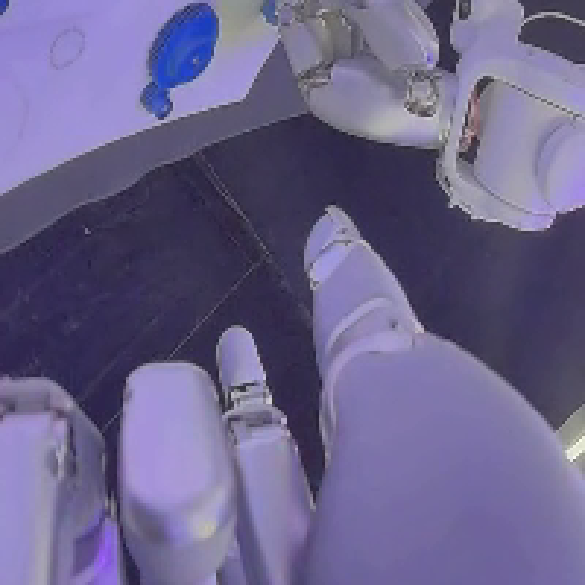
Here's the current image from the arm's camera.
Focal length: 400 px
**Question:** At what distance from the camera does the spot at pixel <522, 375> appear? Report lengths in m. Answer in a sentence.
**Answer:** Measured from the camera, the spot at pixel <522, 375> is 1.054 meters away.

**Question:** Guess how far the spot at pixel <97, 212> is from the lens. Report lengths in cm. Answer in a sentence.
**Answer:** Along the camera's viewing axis, the spot at pixel <97, 212> is 80.3 centimeters out.

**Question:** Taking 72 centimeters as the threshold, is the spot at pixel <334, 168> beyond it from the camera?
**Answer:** yes

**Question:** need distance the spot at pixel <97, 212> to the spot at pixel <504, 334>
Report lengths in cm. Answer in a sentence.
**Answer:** The estimated distance from the spot at pixel <504, 334> to the spot at pixel <97, 212> is 108.9 centimeters.

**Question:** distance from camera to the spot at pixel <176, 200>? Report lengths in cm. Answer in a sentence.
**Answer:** From where the picture was taken, the spot at pixel <176, 200> is about 95.1 centimeters away.

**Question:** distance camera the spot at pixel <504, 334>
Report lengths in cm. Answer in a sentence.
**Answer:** The z-distance from the camera to the spot at pixel <504, 334> is 104.4 centimeters.

